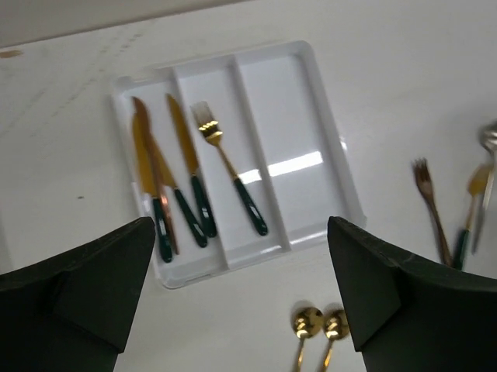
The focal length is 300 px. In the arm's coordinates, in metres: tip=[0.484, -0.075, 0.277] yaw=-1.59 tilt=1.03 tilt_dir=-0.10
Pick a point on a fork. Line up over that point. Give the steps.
Fork: pixel (210, 129)
Going straight down, the gripper lands at: (223, 229)
Gap right in the picture: about -0.018 m
Gap up in the picture: about 0.132 m
Picture right, in the arm's axes = (cos(yaw), sin(yaw)) = (cos(-1.59), sin(-1.59)) = (-0.019, -1.000)
Picture up, in the arm's axes = (-sin(yaw), cos(yaw)) = (1.000, -0.019)
Move = gap right * picture right + gap up * picture up = -0.018 * (-0.019, -1.000) + 0.132 * (1.000, -0.019) = (0.132, 0.015) m
Target = tip + move = (0.484, -0.075) + (0.132, 0.015) = (0.616, -0.060) m
Distance to move = sqrt(0.132^2 + 0.015^2) = 0.133 m
Lined up already (within 0.02 m)? 0.133 >= 0.02, so no
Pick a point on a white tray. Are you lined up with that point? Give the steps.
White tray: pixel (265, 94)
Going straight down, the gripper lands at: (223, 229)
Gap right in the picture: about 0.058 m
Gap up in the picture: about 0.185 m
Picture right, in the arm's axes = (cos(yaw), sin(yaw)) = (cos(-1.59), sin(-1.59)) = (-0.019, -1.000)
Picture up, in the arm's axes = (-sin(yaw), cos(yaw)) = (1.000, -0.019)
Move = gap right * picture right + gap up * picture up = 0.058 * (-0.019, -1.000) + 0.185 * (1.000, -0.019) = (0.184, -0.062) m
Target = tip + move = (0.484, -0.075) + (0.184, -0.062) = (0.668, -0.137) m
Distance to move = sqrt(0.184^2 + (-0.062)^2) = 0.194 m
Lined up (within 0.02 m)? 0.194 >= 0.02, so no
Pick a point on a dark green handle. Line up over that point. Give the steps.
Dark green handle: pixel (254, 215)
Going straight down, the gripper lands at: (223, 229)
Gap right in the picture: about 0.041 m
Gap up in the picture: about 0.018 m
Picture right, in the arm's axes = (cos(yaw), sin(yaw)) = (cos(-1.59), sin(-1.59)) = (-0.019, -1.000)
Picture up, in the arm's axes = (-sin(yaw), cos(yaw)) = (1.000, -0.019)
Move = gap right * picture right + gap up * picture up = 0.041 * (-0.019, -1.000) + 0.018 * (1.000, -0.019) = (0.017, -0.041) m
Target = tip + move = (0.484, -0.075) + (0.017, -0.041) = (0.501, -0.116) m
Distance to move = sqrt(0.017^2 + (-0.041)^2) = 0.044 m
Lined up already (within 0.02 m)? 0.044 >= 0.02, so no
